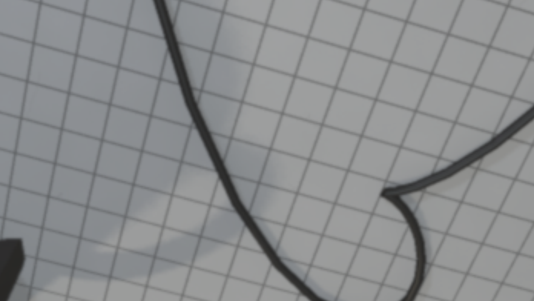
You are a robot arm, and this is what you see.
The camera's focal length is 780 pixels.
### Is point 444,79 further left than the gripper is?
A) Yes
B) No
B) No

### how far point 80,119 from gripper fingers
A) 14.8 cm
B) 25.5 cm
A) 14.8 cm

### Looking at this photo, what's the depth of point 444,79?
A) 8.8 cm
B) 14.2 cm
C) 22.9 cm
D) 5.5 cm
C) 22.9 cm

